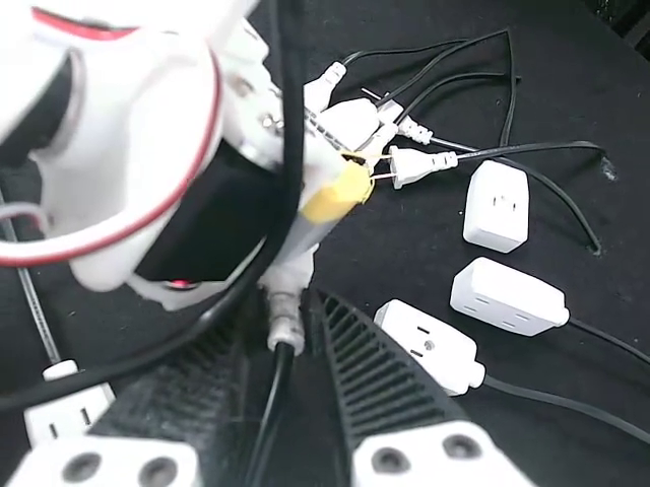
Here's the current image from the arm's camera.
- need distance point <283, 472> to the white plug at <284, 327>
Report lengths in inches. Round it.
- 5 in
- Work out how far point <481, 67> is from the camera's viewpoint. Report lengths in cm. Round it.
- 33 cm
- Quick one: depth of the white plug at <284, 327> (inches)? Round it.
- 5 in
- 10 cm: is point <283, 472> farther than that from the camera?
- yes
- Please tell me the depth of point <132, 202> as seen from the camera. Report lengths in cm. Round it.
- 7 cm
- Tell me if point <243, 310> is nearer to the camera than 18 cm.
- yes
